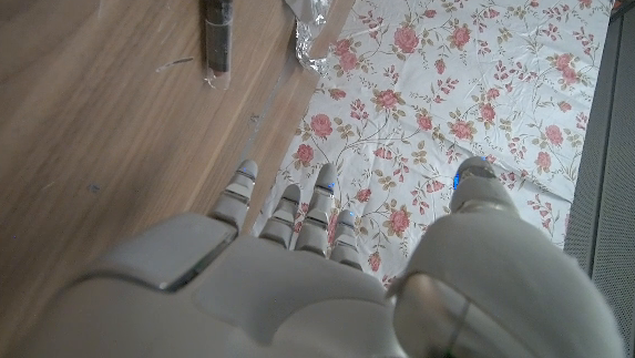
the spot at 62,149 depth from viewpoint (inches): 5.7
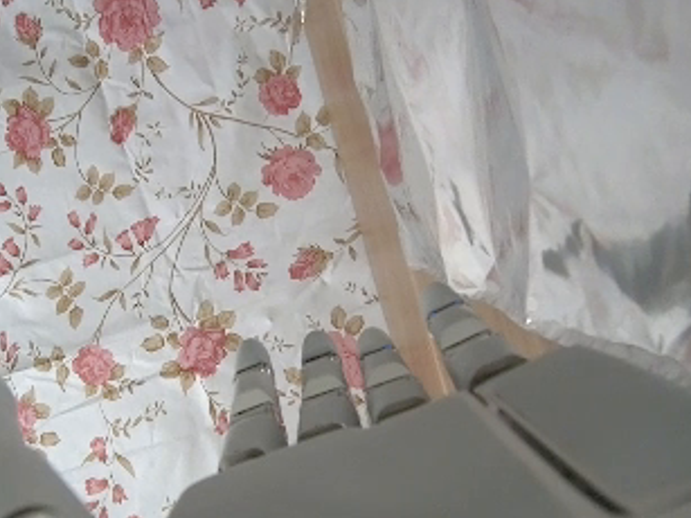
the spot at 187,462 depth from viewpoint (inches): 20.4
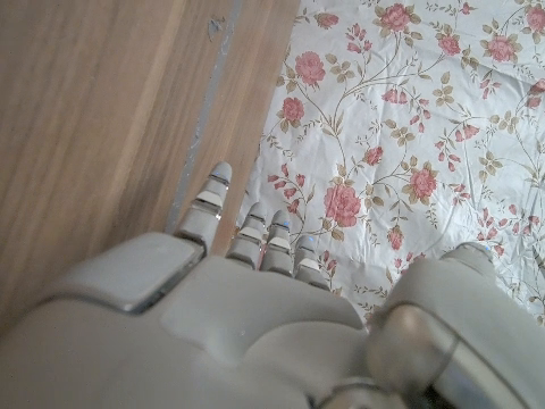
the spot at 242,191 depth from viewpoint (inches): 19.1
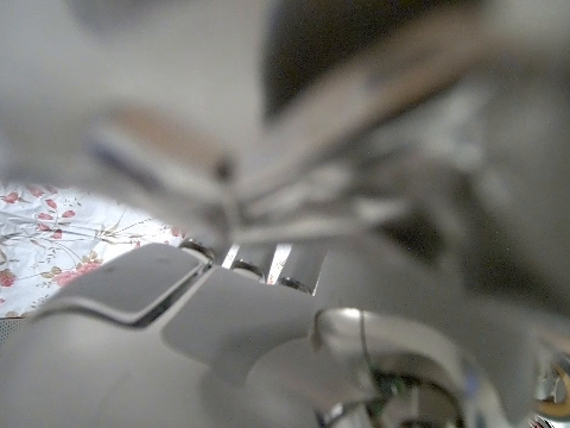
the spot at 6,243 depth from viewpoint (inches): 24.2
